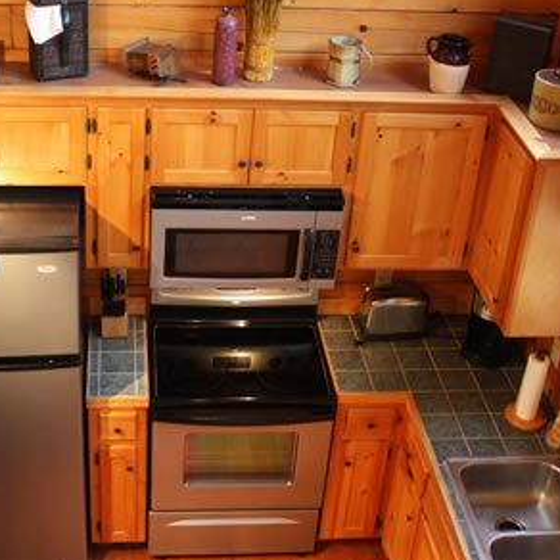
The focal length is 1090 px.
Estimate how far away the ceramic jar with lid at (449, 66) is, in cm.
372.1
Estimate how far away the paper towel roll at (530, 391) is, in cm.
389.6
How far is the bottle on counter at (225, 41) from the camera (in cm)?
366.2
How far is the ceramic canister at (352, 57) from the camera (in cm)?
372.1
